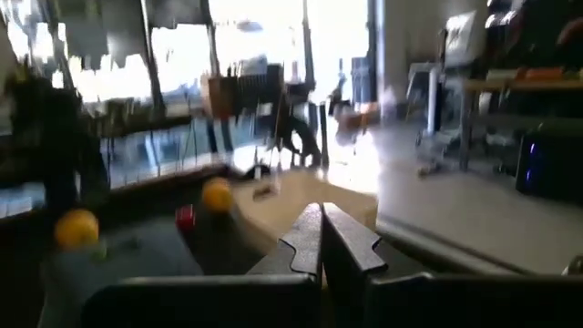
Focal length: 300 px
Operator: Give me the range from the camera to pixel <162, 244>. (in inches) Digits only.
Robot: 15.7
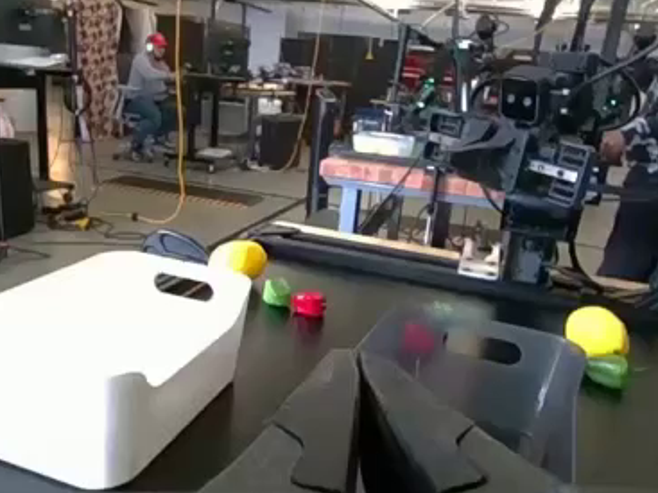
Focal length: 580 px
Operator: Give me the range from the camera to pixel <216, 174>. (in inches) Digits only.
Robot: 202.4
